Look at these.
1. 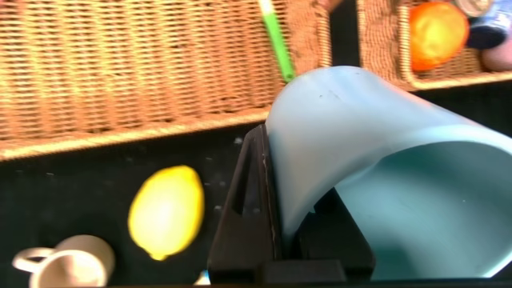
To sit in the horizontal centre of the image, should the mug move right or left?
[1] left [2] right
[2] right
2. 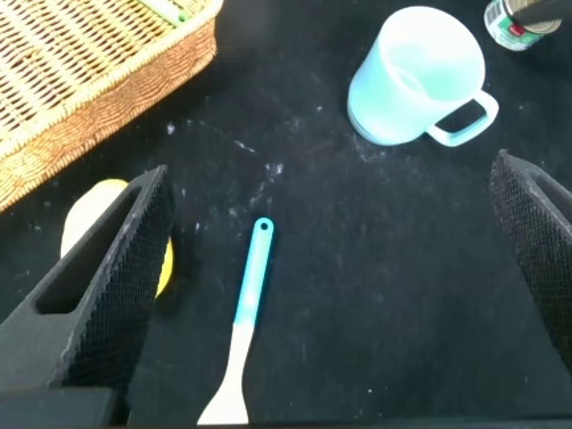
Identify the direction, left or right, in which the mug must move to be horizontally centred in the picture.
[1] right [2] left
[2] left
